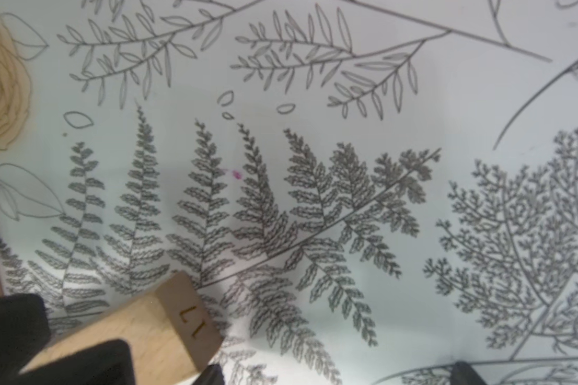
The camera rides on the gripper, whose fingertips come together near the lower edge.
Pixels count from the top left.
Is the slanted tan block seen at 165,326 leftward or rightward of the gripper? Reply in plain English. In the photo, the slanted tan block seen at 165,326 is found to the left of the gripper.
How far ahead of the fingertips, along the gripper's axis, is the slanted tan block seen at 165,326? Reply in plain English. The fingertips would draw even with the slanted tan block seen at 165,326 after a forward move of 0.5 cm.
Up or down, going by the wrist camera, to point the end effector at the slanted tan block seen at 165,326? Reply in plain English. Aiming the end effector at the slanted tan block seen at 165,326 requires, in the camera image, a move up.
